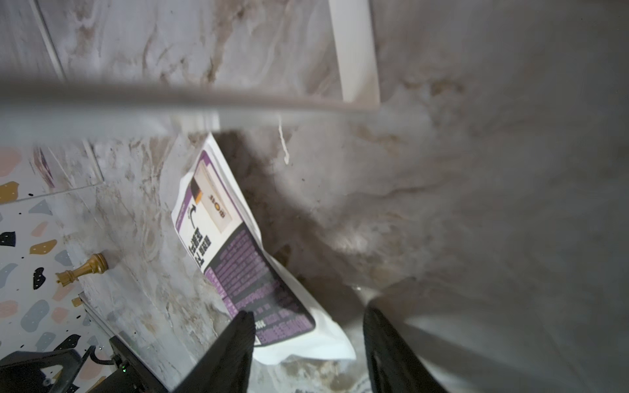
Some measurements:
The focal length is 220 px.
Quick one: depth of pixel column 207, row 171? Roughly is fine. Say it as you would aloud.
eleven centimetres
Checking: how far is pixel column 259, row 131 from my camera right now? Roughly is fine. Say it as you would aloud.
ten centimetres
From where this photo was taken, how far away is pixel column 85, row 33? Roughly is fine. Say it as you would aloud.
sixteen centimetres
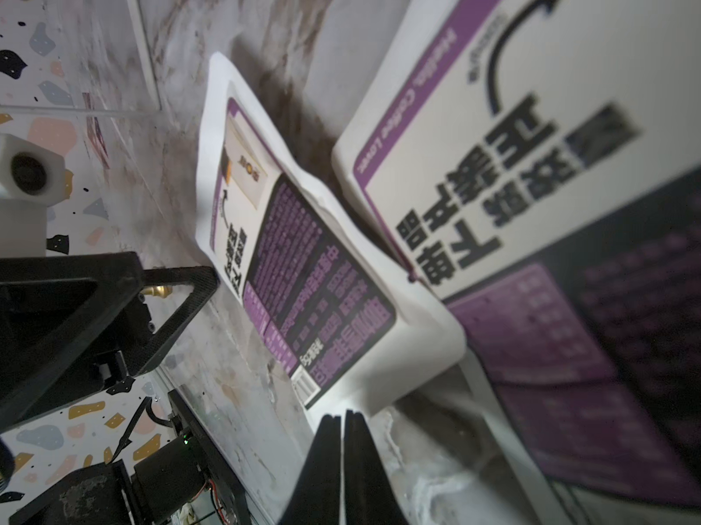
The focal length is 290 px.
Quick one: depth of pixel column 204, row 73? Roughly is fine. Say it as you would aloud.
thirteen centimetres
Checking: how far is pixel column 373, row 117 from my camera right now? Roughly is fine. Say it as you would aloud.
seven centimetres
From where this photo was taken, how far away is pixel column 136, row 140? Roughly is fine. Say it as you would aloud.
twenty-three centimetres
